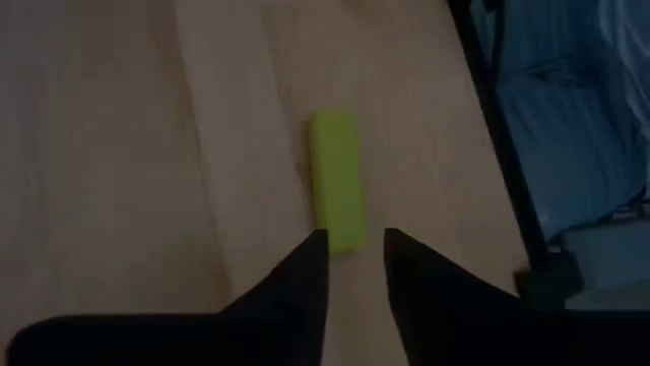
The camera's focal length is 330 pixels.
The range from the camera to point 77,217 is 14.7 centimeters.
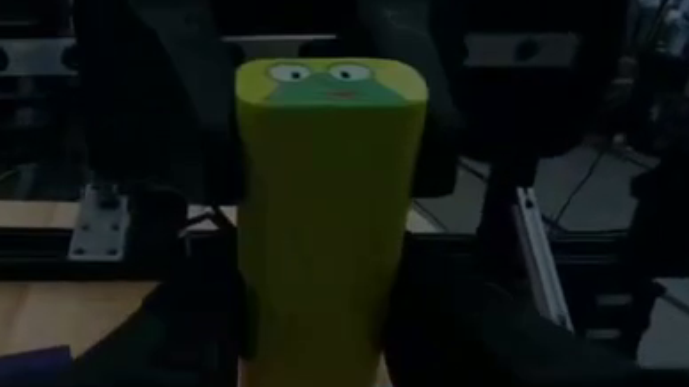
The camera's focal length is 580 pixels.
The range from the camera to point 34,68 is 13.9 centimeters.
